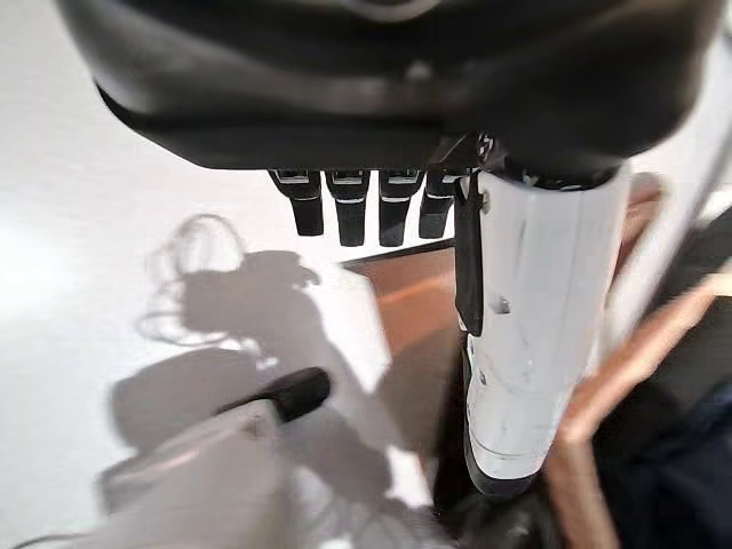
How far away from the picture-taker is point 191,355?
0.517 m

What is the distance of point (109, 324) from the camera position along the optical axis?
0.483 m

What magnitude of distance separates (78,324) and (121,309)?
5.0 cm

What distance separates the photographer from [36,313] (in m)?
0.455

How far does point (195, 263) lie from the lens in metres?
0.529

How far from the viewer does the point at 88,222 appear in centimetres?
48.6

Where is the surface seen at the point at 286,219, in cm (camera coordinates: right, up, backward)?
(-14.3, 8.0, -58.2)

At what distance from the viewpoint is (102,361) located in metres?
0.475

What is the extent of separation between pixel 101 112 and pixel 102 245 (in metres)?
0.183

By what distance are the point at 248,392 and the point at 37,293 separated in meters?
0.293

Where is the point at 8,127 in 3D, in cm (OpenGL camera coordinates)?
(-47.3, 18.3, -46.6)

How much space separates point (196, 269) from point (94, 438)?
0.800ft

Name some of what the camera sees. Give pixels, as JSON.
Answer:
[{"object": "box", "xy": [418, 310]}]

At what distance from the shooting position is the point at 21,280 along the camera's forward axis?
0.453 meters

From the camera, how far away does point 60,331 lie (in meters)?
0.462
